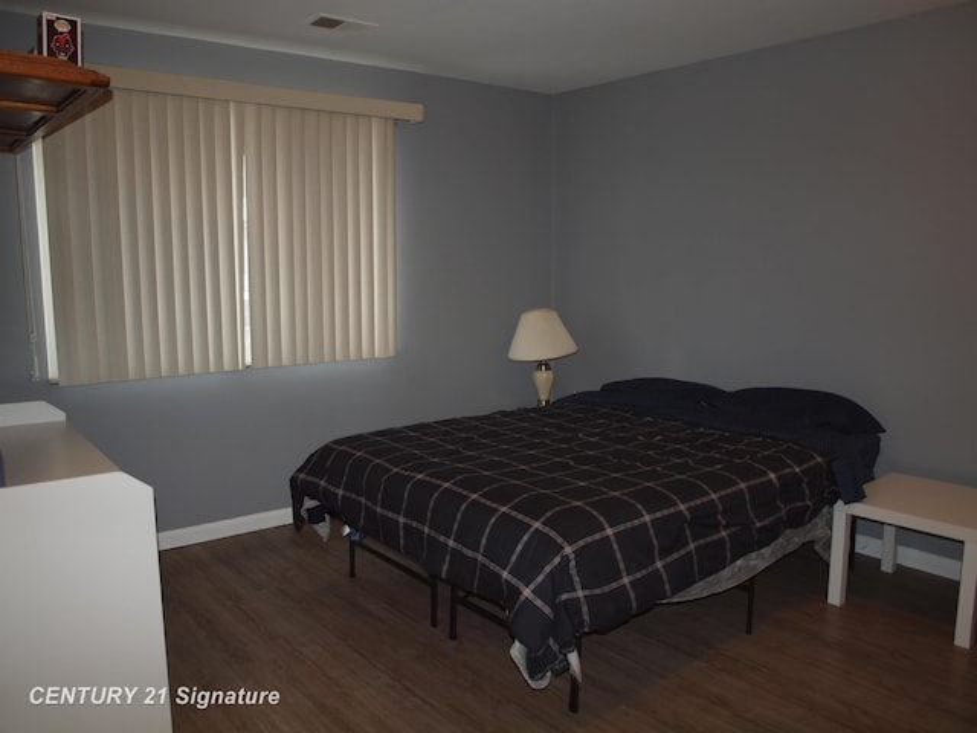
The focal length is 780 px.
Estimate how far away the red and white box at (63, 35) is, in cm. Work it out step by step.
Edge pixels: (43, 12), (81, 65)
True size ~ 18.0 cm
Apparent size = sqrt((81 - 43)**2 + (65 - 12)**2) = 65 px
Distance from the camera = focal length * true size / apparent size = 780 * 18.0 / 65 = 216.0 cm
